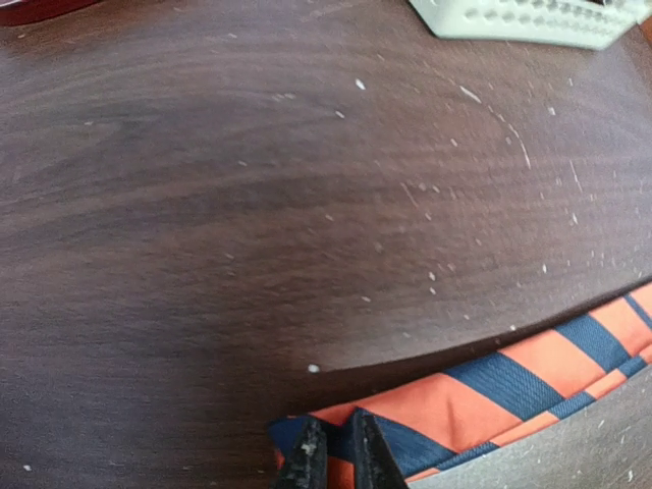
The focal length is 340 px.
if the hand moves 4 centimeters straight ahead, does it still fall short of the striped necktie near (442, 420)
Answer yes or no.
no
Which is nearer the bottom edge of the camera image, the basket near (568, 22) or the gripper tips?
the gripper tips
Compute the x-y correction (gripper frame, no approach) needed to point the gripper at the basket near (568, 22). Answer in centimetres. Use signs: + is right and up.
(15.3, 16.2)
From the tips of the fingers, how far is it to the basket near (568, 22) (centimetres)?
26.7
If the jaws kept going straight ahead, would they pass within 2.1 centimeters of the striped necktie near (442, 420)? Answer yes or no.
no
